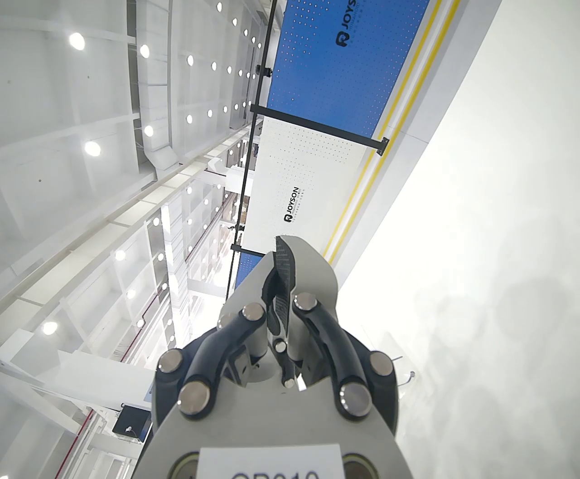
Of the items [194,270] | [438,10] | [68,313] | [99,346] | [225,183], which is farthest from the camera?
[194,270]

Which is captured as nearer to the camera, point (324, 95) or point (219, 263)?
point (324, 95)

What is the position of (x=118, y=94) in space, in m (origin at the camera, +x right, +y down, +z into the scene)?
(-1.913, -1.623, 2.410)

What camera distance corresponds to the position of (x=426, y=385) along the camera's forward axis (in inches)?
9.52

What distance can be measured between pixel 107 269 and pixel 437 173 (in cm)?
342.5

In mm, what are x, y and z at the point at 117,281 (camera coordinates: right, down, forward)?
(-2207, 638, 2859)

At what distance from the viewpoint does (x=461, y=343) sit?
0.695 feet

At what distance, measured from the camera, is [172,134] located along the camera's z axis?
3.278 meters

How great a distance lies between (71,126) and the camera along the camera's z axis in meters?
2.004

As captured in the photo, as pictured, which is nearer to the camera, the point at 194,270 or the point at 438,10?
the point at 438,10

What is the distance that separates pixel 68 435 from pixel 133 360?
1.168 meters

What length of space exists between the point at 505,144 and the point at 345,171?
1340mm

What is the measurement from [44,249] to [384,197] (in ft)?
9.976

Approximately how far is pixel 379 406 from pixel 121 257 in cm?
347.9

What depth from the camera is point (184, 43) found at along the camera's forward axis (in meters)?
3.074

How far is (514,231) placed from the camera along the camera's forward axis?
7.20 inches

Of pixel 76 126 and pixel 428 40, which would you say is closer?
pixel 428 40

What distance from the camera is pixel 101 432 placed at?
2.780m

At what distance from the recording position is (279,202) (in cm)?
164.5

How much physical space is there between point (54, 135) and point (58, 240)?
1009mm

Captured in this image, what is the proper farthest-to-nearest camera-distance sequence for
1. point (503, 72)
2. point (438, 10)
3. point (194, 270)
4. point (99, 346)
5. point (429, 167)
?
point (194, 270) → point (99, 346) → point (438, 10) → point (429, 167) → point (503, 72)

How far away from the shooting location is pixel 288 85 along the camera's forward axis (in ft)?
4.168

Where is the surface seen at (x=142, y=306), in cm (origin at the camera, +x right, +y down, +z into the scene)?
(-225.5, 116.0, 345.8)
